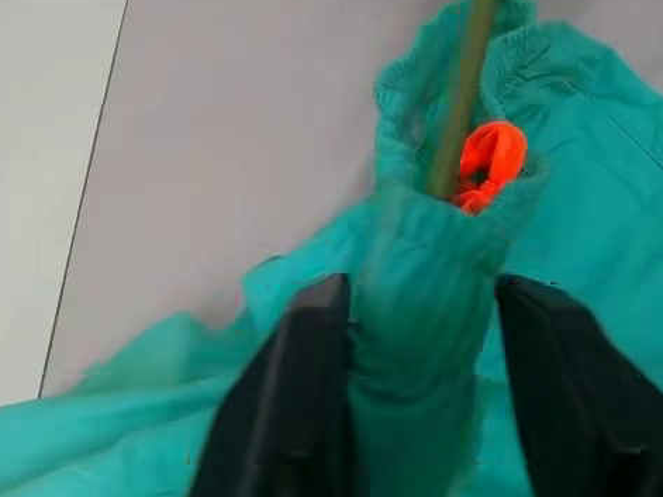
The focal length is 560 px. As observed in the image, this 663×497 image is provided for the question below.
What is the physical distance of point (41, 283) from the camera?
0.295 meters

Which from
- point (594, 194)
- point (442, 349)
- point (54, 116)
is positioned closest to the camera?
point (442, 349)

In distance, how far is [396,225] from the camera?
0.087 metres

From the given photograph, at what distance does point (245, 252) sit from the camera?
10.88 inches

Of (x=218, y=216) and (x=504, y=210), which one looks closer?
(x=504, y=210)

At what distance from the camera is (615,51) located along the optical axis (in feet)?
0.932

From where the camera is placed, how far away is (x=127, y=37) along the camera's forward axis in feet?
1.127

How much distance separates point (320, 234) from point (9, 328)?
0.166 m

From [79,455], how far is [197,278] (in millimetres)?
93

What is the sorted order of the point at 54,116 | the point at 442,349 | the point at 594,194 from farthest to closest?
the point at 54,116 → the point at 594,194 → the point at 442,349

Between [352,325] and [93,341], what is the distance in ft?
0.745

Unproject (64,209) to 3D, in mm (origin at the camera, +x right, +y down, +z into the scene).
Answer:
(-143, -21, 308)

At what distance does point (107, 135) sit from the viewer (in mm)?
320

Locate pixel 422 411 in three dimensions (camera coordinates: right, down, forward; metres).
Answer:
(0.015, 0.026, 0.086)

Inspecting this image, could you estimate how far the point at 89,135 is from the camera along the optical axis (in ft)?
1.056

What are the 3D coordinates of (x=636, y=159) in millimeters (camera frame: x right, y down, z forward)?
(143, -42, 250)

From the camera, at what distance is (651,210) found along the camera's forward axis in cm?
24.3

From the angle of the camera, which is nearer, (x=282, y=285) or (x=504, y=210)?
(x=504, y=210)

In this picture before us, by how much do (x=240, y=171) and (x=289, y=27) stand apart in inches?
3.71

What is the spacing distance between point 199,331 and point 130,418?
0.047 meters

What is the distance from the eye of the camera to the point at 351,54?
30.9 cm

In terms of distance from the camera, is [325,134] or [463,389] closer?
[463,389]

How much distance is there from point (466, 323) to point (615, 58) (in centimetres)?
23.2
